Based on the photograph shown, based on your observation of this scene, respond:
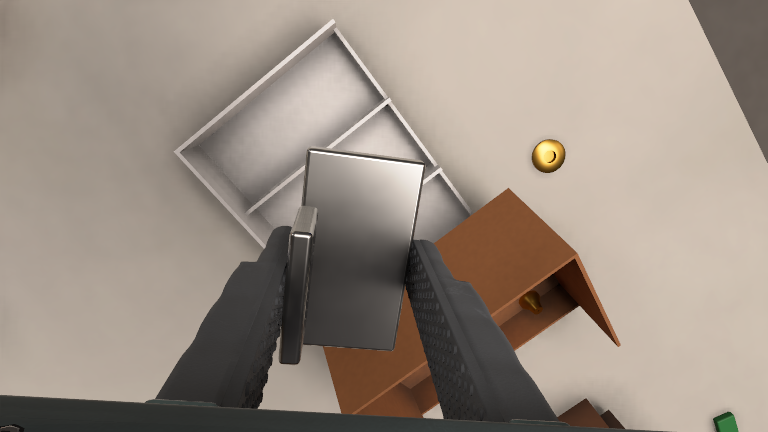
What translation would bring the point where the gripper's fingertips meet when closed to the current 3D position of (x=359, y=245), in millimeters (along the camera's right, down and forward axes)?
(3, -6, -7)

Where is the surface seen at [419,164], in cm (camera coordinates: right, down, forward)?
(1.5, -2.2, 19.2)

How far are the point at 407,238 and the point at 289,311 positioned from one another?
0.07m

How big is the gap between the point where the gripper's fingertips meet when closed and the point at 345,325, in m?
0.03

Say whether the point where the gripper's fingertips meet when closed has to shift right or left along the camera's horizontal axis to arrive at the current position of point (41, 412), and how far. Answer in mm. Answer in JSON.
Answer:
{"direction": "left", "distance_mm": 37}

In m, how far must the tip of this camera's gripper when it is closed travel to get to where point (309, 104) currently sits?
0.22

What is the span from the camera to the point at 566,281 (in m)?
0.40

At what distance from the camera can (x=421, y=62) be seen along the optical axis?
15.39 inches

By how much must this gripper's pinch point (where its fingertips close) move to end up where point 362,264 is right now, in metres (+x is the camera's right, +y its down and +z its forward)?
(0.004, 0.003, -0.004)

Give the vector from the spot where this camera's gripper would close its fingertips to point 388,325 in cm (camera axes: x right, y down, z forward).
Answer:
(1.6, 3.3, 0.6)

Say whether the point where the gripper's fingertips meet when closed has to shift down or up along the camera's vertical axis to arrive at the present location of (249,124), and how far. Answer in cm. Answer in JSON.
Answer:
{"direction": "up", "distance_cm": 10.0}

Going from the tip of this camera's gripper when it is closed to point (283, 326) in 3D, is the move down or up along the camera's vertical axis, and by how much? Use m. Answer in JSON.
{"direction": "down", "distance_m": 0.020}

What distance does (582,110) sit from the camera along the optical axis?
0.41 meters

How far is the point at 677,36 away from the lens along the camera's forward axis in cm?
40.2

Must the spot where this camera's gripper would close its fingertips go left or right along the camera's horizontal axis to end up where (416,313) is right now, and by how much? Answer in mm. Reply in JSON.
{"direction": "right", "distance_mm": 27}

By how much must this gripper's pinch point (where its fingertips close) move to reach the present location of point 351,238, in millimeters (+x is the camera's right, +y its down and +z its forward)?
(0, -9, -8)

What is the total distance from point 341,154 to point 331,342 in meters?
0.09

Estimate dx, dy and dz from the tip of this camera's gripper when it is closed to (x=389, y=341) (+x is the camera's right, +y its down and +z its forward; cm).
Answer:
(1.7, 4.2, 0.9)

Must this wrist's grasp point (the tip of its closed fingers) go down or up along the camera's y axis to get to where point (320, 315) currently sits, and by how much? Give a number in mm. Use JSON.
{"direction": "down", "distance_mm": 28}

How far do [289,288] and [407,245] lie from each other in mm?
67
